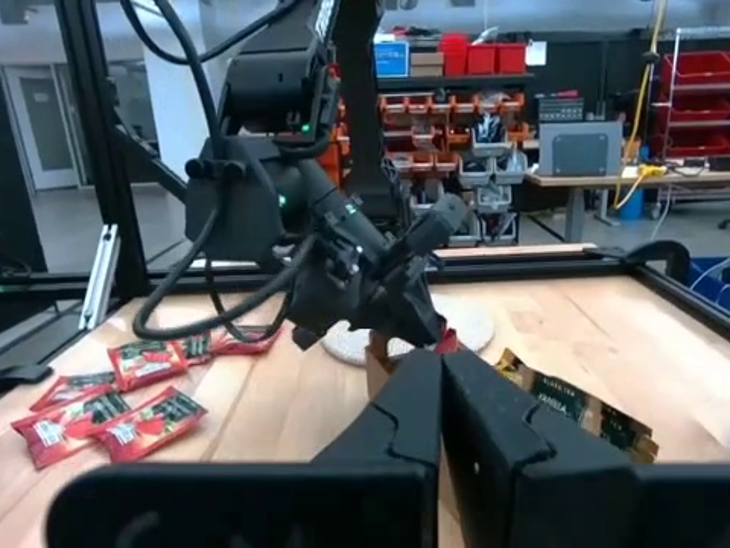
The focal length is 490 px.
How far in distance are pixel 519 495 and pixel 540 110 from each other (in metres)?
2.60

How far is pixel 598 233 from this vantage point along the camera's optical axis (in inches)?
133.29

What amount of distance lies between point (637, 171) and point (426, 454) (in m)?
2.50

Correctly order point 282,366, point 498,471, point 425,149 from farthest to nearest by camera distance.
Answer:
point 425,149 → point 282,366 → point 498,471

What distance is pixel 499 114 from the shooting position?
2243 millimetres

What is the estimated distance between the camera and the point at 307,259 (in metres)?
0.33

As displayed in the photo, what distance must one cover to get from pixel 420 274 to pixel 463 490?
0.30 m

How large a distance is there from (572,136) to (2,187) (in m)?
2.81

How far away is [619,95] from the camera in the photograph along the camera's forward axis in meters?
3.40

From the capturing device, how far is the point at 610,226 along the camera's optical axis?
359.4cm

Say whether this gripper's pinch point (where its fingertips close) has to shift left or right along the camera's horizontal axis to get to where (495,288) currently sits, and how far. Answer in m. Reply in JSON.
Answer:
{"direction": "right", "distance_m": 0.169}

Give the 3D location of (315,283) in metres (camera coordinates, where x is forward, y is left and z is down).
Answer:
(0.328, 0.032, 0.007)

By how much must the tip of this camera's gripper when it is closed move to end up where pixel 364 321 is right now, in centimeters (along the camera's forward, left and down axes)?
(27.8, 1.6, 1.8)

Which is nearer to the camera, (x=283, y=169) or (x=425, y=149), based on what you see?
(x=283, y=169)

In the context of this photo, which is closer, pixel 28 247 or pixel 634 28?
pixel 28 247

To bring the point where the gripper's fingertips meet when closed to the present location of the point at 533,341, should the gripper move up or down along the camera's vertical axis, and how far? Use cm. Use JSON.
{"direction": "down", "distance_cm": 5.4}

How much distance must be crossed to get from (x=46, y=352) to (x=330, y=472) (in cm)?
63.6

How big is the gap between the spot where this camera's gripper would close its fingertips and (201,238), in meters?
0.23

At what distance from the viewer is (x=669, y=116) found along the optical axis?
3.35m

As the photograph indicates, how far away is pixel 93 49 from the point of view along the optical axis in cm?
62.8

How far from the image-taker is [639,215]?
12.366ft

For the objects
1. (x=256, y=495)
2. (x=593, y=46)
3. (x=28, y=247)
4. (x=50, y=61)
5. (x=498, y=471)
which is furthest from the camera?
(x=50, y=61)

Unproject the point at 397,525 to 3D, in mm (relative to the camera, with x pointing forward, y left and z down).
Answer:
(37, -2, 19)

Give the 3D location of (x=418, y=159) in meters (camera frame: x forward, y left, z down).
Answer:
(2.258, -0.250, -0.525)

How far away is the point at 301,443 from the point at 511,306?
34.7 cm

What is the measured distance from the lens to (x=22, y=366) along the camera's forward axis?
0.52 meters

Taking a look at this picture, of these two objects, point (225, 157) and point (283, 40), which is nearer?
point (225, 157)
